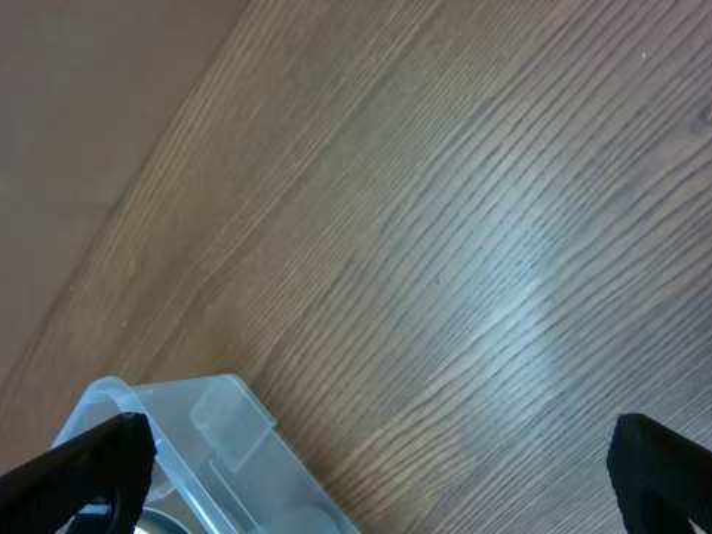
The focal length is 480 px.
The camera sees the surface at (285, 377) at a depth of 0.443 m.
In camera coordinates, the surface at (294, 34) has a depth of 0.441 m.
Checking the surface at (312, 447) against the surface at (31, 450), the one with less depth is the surface at (312, 447).
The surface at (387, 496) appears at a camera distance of 0.397 m.
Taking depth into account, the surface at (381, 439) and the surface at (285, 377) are 0.105 m apart.
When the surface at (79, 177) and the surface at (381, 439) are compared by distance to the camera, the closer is the surface at (381, 439).
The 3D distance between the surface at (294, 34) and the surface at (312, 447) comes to 0.374 m.
